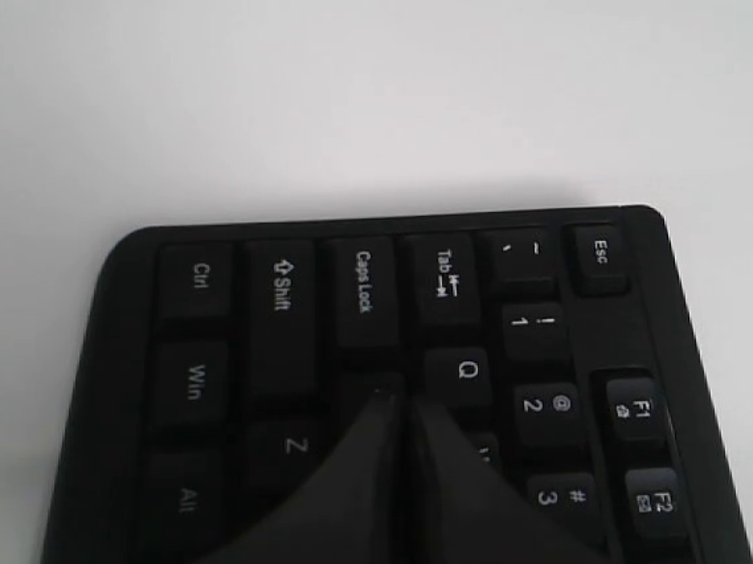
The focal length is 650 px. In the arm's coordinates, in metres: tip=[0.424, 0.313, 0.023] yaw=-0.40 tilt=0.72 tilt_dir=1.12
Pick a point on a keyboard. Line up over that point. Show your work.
Keyboard: pixel (241, 343)
Where the gripper would land: (390, 487)
Offset right in the image ≈ -0.035 m
Offset up in the image ≈ 0.029 m
Image right, in the arm's axes = (cos(yaw), sin(yaw)) = (cos(-0.40), sin(-0.40)) = (0.921, -0.389)
Image up, in the arm's axes = (-sin(yaw), cos(yaw)) = (0.389, 0.921)
Move = offset right × image right + offset up × image up = -0.035 × (0.921, -0.389) + 0.029 × (0.389, 0.921) = (-0.021, 0.040) m
New position = tip + move = (0.424, 0.313) + (-0.021, 0.040) = (0.403, 0.353) m
Length of the move = √((-0.021)² + 0.040²) = 0.045 m
Lined up to begin with (within 0.02 m)? 0.045 ≥ 0.02, so no
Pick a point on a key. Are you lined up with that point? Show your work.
Key: pixel (282, 265)
Where the gripper would land: (390, 487)
Offset right in the image ≈ -0.028 m
Offset up in the image ≈ 0.048 m
Image right, in the arm's axes = (cos(yaw), sin(yaw)) = (cos(-0.40), sin(-0.40)) = (0.921, -0.389)
Image up, in the arm's axes = (-sin(yaw), cos(yaw)) = (0.389, 0.921)
Move = offset right × image right + offset up × image up = -0.028 × (0.921, -0.389) + 0.048 × (0.389, 0.921) = (-0.007, 0.055) m
New position = tip + move = (0.424, 0.313) + (-0.007, 0.055) = (0.417, 0.368) m
Length of the move = √((-0.007)² + 0.055²) = 0.055 m
Lined up (within 0.02 m)? 0.055 ≥ 0.02, so no
